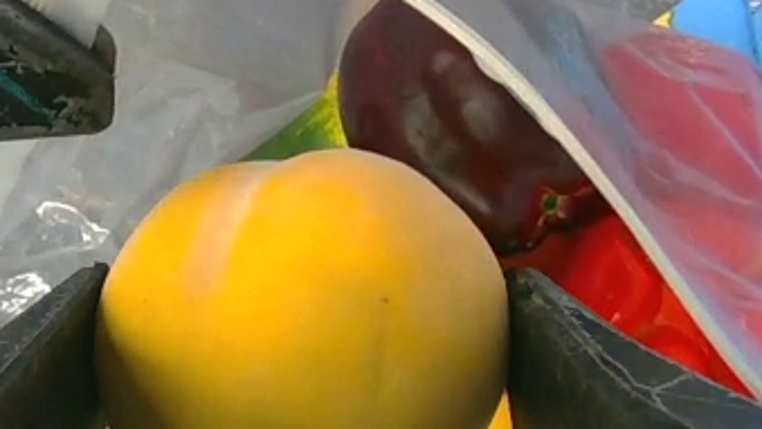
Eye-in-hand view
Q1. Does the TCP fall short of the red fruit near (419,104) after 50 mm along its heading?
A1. Yes

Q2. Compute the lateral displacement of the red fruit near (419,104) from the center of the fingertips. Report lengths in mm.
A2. Close to 28 mm right.

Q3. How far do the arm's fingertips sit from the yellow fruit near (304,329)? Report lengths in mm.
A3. About 37 mm straight-line.

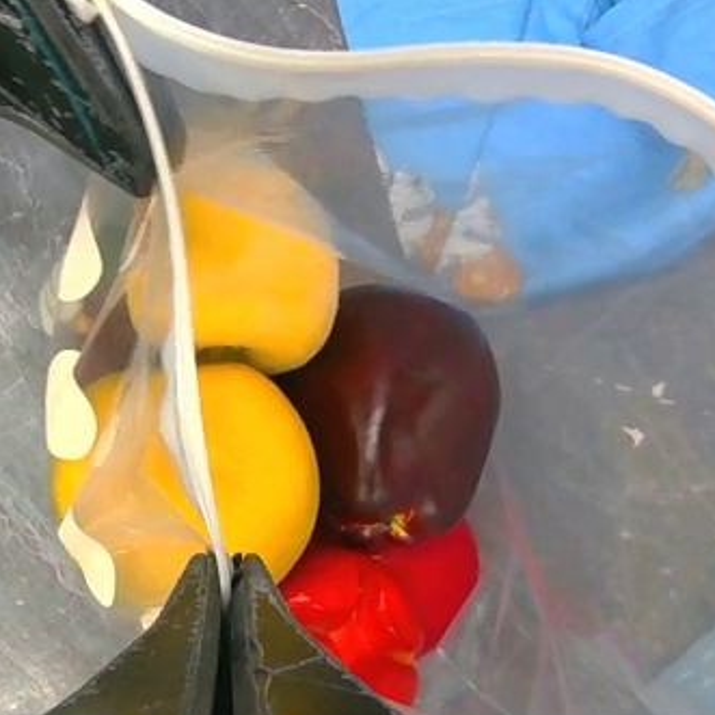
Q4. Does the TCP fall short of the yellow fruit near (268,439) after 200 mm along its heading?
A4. No

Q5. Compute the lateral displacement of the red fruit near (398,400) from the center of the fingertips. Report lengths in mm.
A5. Close to 49 mm right.

